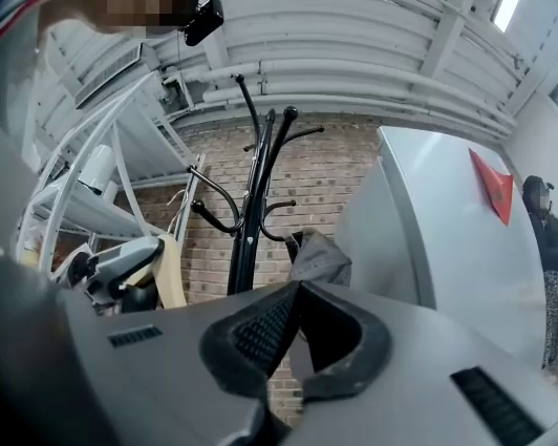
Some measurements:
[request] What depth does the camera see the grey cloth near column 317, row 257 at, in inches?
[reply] Estimated at 9.9 in.
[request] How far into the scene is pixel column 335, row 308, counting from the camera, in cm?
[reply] Roughly 7.4 cm.
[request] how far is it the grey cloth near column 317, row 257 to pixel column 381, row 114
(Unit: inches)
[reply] roughly 62.9 in
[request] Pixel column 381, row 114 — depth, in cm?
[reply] 108.3 cm, roughly.
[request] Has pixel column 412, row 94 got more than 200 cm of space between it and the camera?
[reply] no
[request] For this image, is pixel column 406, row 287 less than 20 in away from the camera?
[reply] yes
